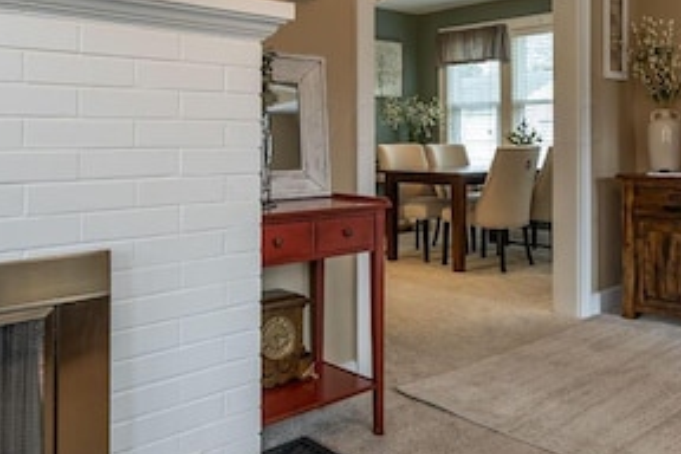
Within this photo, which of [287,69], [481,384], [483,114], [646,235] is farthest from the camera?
[483,114]

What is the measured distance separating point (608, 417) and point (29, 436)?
187 cm

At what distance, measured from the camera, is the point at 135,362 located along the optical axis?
1628 mm

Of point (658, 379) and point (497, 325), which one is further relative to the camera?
point (497, 325)

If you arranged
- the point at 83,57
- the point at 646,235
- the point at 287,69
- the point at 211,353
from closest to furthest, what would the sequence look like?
the point at 83,57
the point at 211,353
the point at 287,69
the point at 646,235

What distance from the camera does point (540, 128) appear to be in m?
6.72

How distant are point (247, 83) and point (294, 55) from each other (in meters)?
0.77

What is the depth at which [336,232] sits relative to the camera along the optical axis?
2186 millimetres

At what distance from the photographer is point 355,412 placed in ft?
8.58

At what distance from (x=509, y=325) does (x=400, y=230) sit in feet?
8.62

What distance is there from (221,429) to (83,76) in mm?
914

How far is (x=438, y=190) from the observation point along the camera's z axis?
6060mm

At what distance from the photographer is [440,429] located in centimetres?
243

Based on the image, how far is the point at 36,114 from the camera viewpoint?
1.44 m

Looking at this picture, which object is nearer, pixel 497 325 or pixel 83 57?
pixel 83 57

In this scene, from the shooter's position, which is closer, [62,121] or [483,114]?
[62,121]

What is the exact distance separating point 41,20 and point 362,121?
1431 millimetres

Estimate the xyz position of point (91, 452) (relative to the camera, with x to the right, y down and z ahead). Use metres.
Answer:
(-0.49, 0.45, 1.55)

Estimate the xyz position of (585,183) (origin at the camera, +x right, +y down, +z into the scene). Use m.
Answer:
(1.48, -0.26, 3.72)

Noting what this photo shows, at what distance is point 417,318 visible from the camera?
3.89 meters

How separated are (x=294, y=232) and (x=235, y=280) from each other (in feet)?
1.19

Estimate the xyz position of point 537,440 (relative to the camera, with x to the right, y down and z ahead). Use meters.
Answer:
(0.69, 0.72, 2.27)

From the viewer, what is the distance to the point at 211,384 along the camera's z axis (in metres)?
1.76
